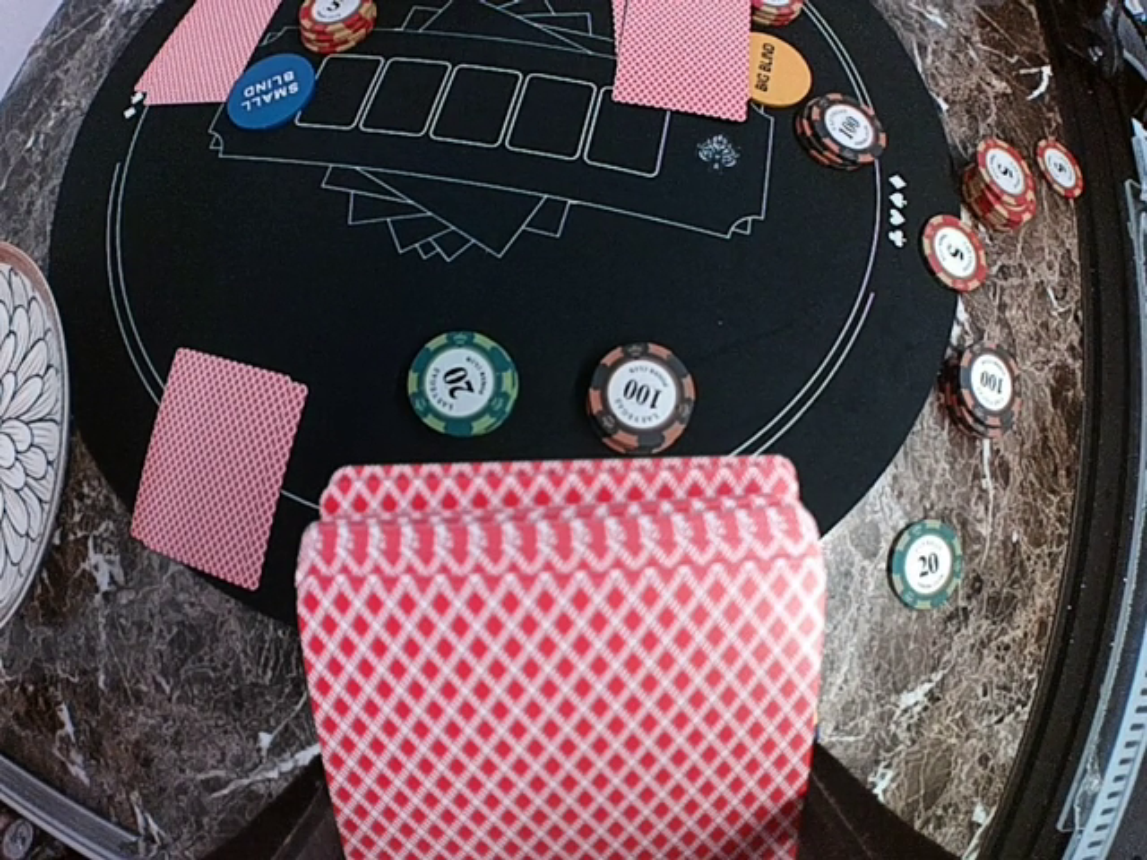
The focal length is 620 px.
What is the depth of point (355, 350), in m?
0.240
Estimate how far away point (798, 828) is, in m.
0.069
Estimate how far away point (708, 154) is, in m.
0.253
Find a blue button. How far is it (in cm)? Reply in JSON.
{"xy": [273, 90], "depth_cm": 25.2}
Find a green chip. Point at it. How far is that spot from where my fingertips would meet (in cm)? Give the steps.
Where the fingertips would meet: at (572, 757), depth ≈ 9.2 cm
Green chip: at (463, 377), depth ≈ 22.8 cm
Ahead = object depth - fingertip depth = 22.8 - 9.2 = 13.6 cm
Right of the fingertips ≈ -3.8 cm
Down from the fingertips ≈ -7.5 cm
Straight-line distance = √(ahead² + right² + down²) = √(13.6² + (-3.8)² + (-7.5)²) = 16.0 cm
